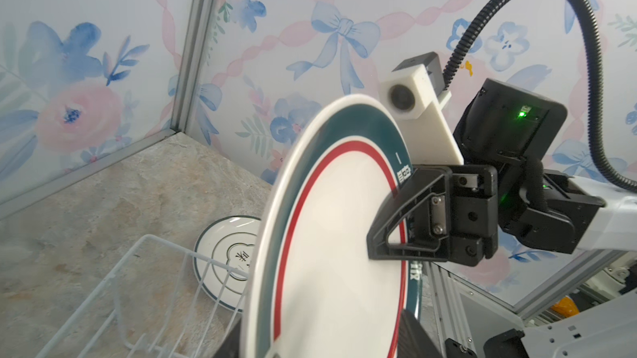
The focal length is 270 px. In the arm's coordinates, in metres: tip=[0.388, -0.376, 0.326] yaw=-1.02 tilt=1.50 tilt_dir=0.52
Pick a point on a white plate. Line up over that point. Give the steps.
White plate: pixel (327, 299)
Spot straight below the gripper: (306, 349)
Offset right in the picture ≈ 0.010 m
Offset up in the picture ≈ 0.023 m
Picture right, in the arm's axes = (cos(yaw), sin(yaw)) = (cos(-1.02), sin(-1.02)) = (0.523, -0.852)
Picture up, in the arm's axes = (-sin(yaw), cos(yaw)) = (0.852, 0.523)
Move = offset right × picture right + offset up × picture up = 0.010 × (0.523, -0.852) + 0.023 × (0.852, 0.523) = (0.025, 0.004) m
Target = tip + move = (0.388, -0.376) + (0.025, 0.004) = (0.413, -0.372) m
Distance to move = √(0.025² + 0.004²) = 0.025 m
Lined up before moving (within 0.02 m)? 0.025 ≥ 0.02, so no
